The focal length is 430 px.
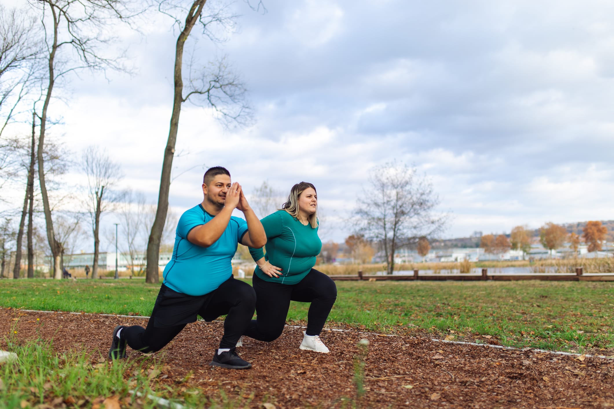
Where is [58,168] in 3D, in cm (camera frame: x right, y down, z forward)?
(-1544, -226, 2702)

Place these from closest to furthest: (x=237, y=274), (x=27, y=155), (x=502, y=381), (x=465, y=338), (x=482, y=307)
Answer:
1. (x=502, y=381)
2. (x=465, y=338)
3. (x=482, y=307)
4. (x=27, y=155)
5. (x=237, y=274)

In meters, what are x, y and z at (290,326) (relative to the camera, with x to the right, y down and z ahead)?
(-0.23, 1.67, 5.95)

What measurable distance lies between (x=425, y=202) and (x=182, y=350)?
2650 centimetres

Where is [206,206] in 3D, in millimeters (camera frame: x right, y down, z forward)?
(-864, 21, 3732)

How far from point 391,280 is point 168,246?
3785 cm

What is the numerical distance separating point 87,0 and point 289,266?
1831 centimetres

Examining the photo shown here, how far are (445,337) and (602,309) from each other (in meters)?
5.09

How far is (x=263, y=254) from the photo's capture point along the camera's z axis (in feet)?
14.2

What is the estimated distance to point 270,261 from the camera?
14.0 feet

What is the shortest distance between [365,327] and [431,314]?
251 centimetres

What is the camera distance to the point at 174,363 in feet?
12.4

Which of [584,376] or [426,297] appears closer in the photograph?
[584,376]

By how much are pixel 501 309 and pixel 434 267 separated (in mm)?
23964

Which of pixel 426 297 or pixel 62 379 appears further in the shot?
pixel 426 297

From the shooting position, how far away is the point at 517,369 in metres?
3.84

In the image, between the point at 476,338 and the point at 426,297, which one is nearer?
the point at 476,338

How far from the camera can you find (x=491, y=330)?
5.75 meters

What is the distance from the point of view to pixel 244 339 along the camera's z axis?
5.00m

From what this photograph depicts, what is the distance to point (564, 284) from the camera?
1571 cm

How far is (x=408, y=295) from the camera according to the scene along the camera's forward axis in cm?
1273

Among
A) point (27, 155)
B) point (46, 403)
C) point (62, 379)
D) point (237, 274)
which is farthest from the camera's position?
point (237, 274)

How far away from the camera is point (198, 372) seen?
3430 mm
